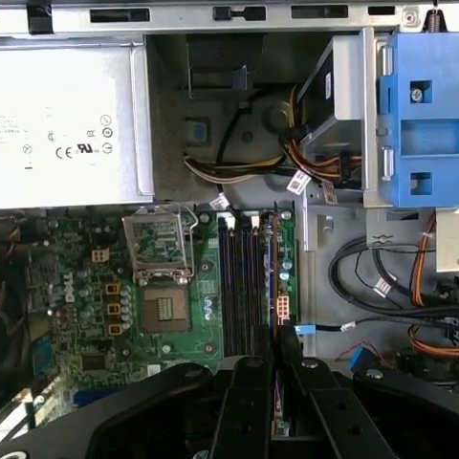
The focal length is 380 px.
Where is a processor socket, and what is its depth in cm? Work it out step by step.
Pixel: (164, 306)
Opposite edges: (141, 310), (188, 308)
Size in the image = √((188 − 141)² + (310 − 308)²) = 47 px
Physical size ≈ 4.1 cm
Distance from the camera = focal length × physical size / size in the image = 380 × 4.1 / 47 = 33.1 cm
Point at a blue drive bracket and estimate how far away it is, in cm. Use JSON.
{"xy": [427, 120], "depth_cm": 18.0}
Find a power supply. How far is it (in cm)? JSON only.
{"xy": [37, 124], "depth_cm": 18.3}
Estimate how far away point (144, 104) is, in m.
0.18
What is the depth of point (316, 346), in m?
0.36
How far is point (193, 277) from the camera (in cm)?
33.6
